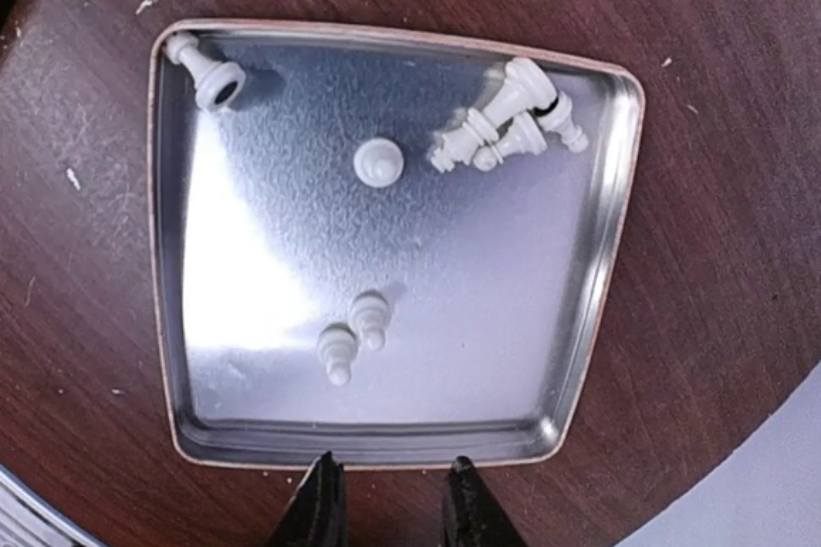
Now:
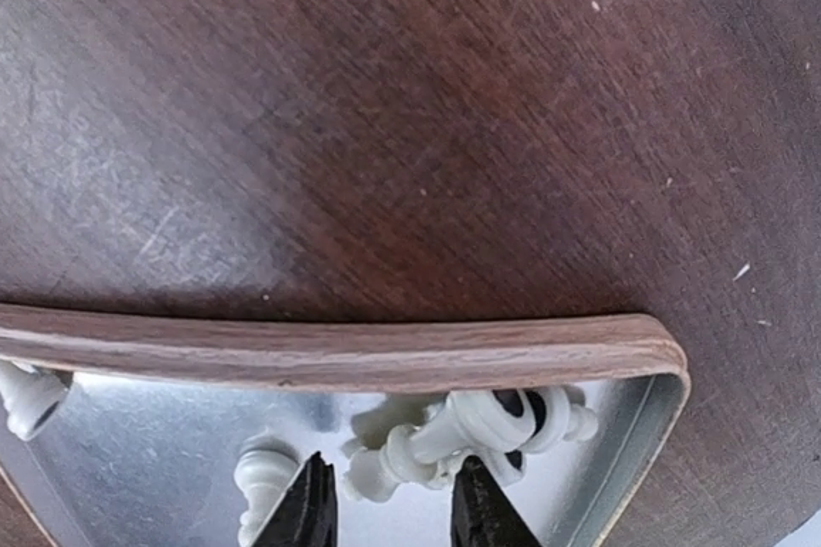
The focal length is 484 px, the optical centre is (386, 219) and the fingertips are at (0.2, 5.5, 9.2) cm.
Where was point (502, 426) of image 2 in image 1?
[546, 85]
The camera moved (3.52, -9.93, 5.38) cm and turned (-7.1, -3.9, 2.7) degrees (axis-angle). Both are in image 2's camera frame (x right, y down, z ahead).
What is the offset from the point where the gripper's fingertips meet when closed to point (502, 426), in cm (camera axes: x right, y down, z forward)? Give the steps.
Same point in image 1: (546, 85)
Lens distortion: too large to triangulate
Depth ~ 8.1 cm
Right of the camera ~ 2.1 cm
Down from the camera ~ 3.8 cm
Offset = (right, down, depth) - fingertips = (2.1, 3.8, 8.1) - (0.2, 5.5, 9.2) = (1.9, -1.7, -1.1) cm
Between the fingers? no
